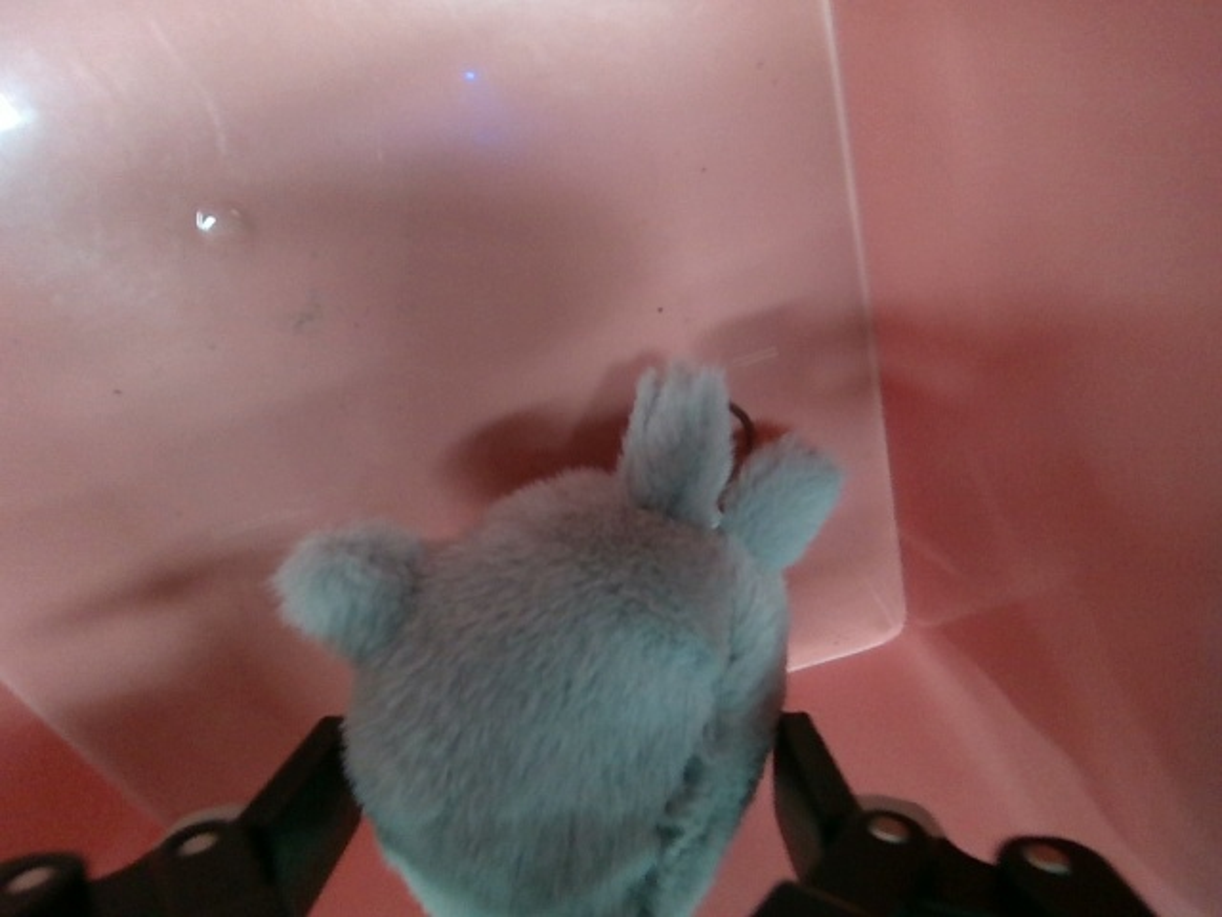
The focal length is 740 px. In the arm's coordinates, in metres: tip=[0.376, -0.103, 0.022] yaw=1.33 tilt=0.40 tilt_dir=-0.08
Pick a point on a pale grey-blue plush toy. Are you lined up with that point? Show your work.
Pale grey-blue plush toy: pixel (569, 667)
Where the gripper would land: (564, 643)
Offset right in the image ≈ 0.001 m
Offset up in the image ≈ 0.049 m (as if seen from straight overhead; perspective puts the point's pixel below the landing spot)
Image right, in the arm's axes = (cos(yaw), sin(yaw)) = (cos(1.33), sin(1.33)) = (0.238, 0.971)
Image up, in the arm's axes = (-sin(yaw), cos(yaw)) = (-0.971, 0.238)
Move = offset right * image right + offset up * image up = 0.001 * (0.238, 0.971) + 0.049 * (-0.971, 0.238) = (-0.047, 0.013) m
Goal = tip + move = (0.376, -0.103) + (-0.047, 0.013) = (0.329, -0.090) m
Distance to move = sqrt((-0.047)^2 + 0.013^2) = 0.049 m
Lined up (within 0.02 m)? 0.049 >= 0.02, so no
